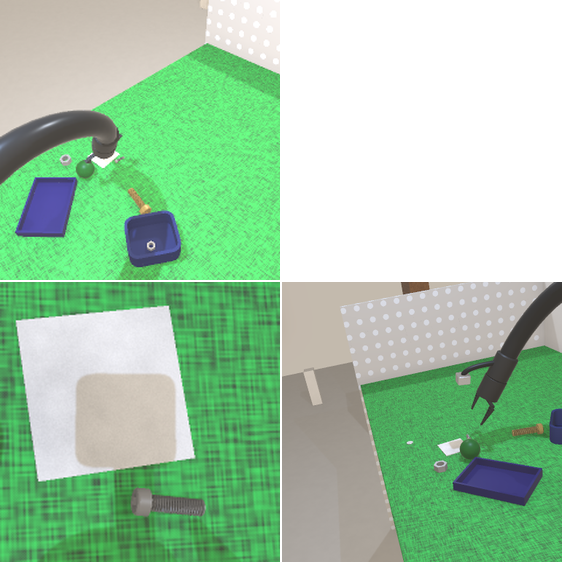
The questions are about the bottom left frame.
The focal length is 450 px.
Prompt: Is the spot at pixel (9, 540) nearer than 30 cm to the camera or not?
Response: Yes.

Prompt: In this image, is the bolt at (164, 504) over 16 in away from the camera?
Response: No.

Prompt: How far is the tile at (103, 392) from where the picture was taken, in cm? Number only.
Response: 21.2

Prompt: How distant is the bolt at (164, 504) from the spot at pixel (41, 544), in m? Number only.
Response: 0.058

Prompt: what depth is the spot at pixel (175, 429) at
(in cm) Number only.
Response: 22.1

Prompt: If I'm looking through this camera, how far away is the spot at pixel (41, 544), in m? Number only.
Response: 0.198

